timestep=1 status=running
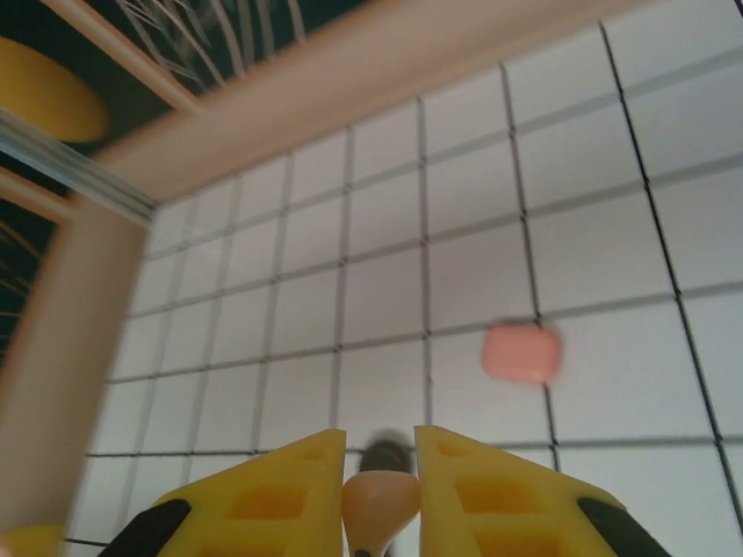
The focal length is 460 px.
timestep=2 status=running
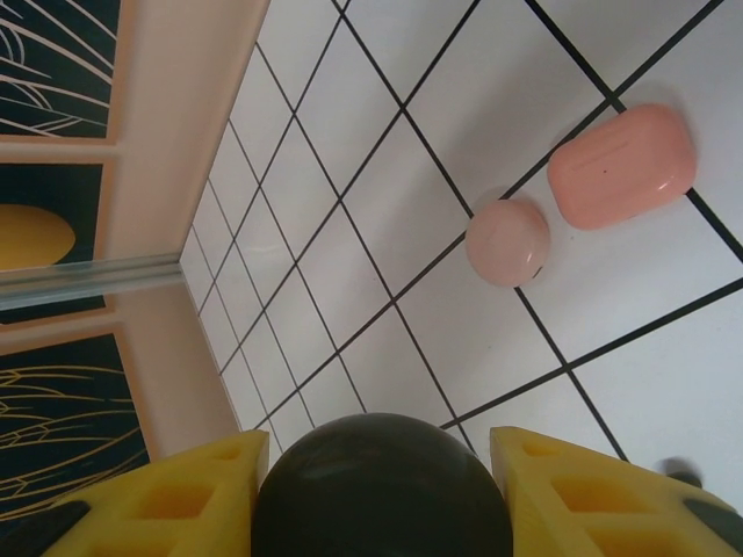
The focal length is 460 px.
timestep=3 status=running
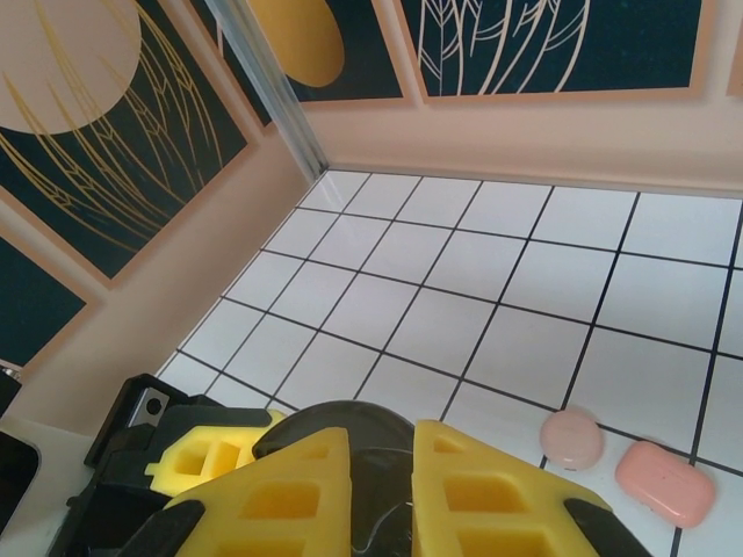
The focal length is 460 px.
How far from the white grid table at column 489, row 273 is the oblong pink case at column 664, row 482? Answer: 274 mm.
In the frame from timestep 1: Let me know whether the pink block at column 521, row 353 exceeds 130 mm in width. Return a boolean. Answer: False
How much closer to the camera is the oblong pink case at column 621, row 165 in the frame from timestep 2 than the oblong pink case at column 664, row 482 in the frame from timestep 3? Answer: 134 mm.
